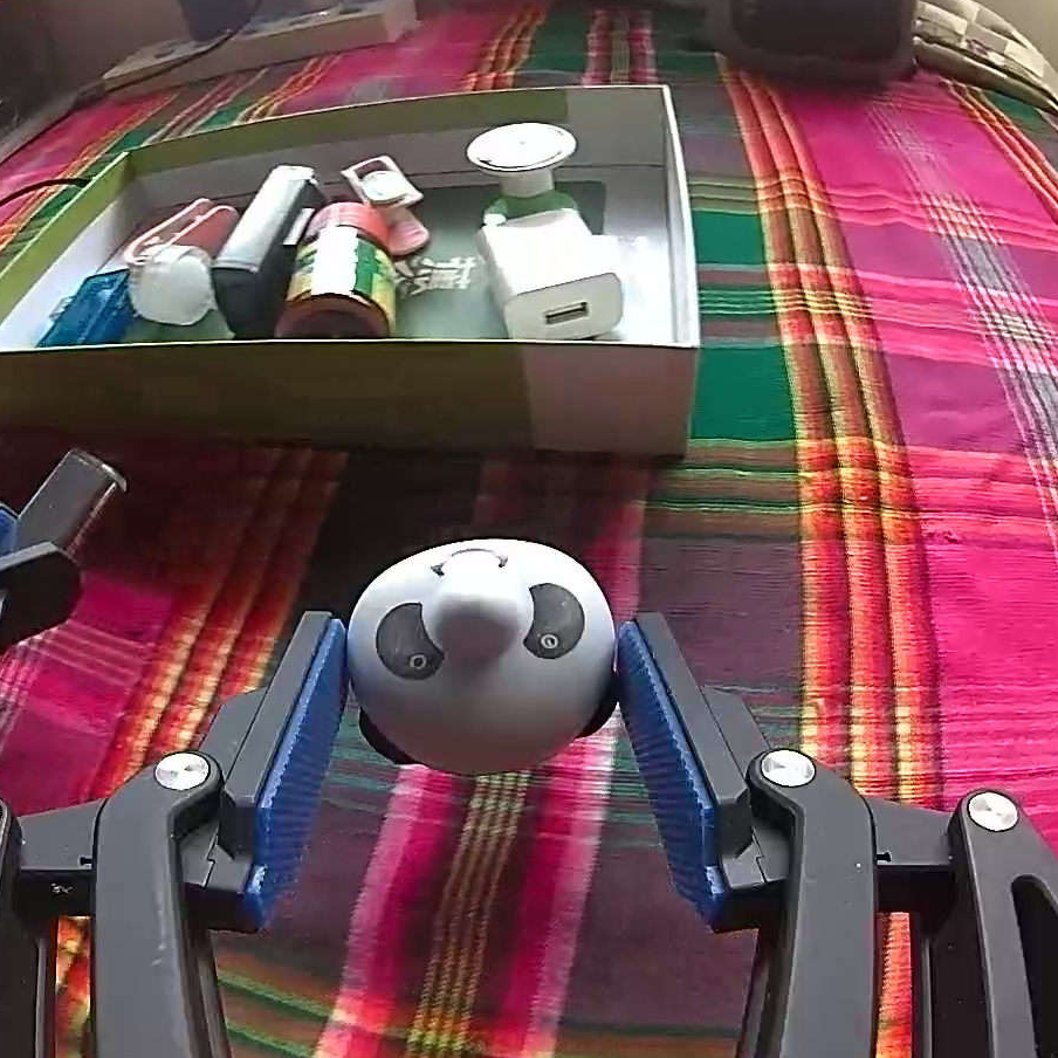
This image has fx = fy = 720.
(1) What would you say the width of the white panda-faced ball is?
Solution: 4.3 cm
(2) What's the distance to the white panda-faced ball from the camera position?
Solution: 10.8 cm
